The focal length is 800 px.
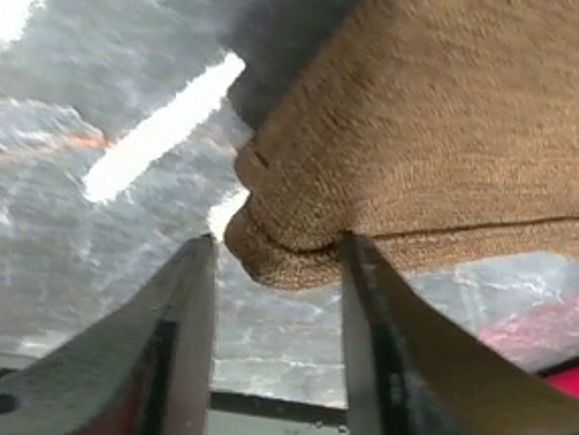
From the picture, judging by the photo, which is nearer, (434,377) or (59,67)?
(434,377)

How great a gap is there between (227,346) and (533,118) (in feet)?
0.519

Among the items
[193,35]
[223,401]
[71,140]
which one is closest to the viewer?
[193,35]

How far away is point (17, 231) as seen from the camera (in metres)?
0.201

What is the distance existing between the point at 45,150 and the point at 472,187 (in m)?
0.096

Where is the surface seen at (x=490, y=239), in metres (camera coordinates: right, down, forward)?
(0.052, 0.006, 0.207)

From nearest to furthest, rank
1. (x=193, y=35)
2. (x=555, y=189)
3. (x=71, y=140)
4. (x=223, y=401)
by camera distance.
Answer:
(x=193, y=35) < (x=71, y=140) < (x=555, y=189) < (x=223, y=401)

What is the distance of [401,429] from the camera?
0.250 feet

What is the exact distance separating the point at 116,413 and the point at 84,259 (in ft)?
0.493

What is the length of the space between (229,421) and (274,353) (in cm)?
8.5

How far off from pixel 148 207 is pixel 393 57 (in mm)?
84

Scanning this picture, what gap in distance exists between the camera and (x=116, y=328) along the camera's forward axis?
0.327ft

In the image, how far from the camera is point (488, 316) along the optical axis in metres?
0.293

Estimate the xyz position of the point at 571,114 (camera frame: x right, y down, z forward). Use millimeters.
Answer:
(60, -22, 168)

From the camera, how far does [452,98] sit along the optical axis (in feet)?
0.498

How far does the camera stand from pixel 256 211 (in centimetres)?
16.7

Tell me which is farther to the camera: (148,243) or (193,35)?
(148,243)

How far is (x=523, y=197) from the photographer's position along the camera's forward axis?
0.195 m

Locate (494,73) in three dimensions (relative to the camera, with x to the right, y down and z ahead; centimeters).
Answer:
(3.9, -2.7, 14.9)

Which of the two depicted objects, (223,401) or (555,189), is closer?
(555,189)

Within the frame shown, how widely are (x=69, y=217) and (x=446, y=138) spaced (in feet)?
0.313

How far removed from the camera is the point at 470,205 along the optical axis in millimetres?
189

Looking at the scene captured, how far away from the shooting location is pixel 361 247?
0.139m
